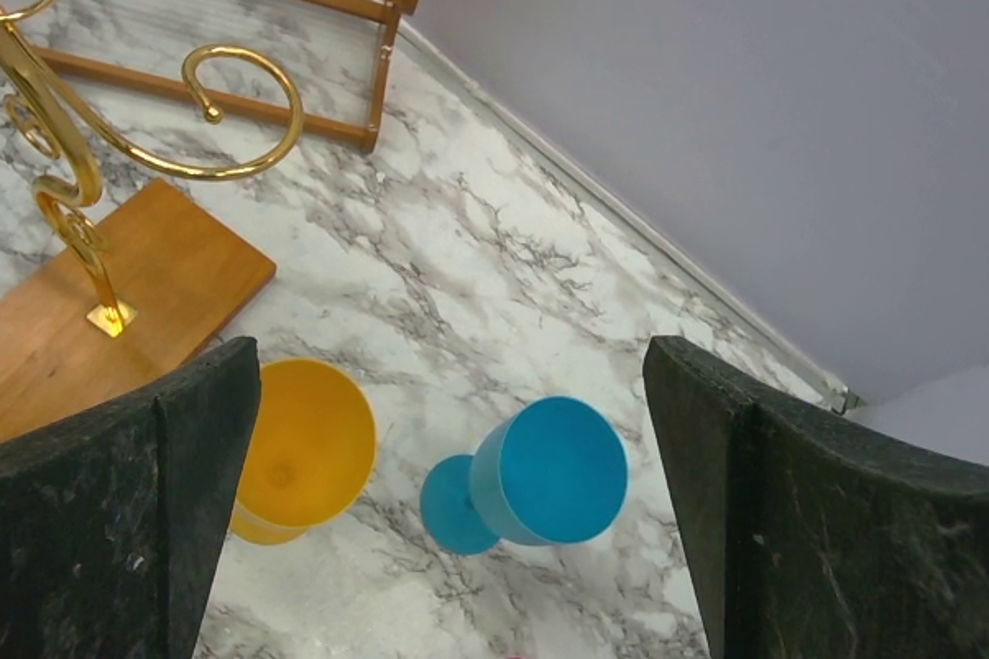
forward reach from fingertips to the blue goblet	0.087 m.
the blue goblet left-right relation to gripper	Right.
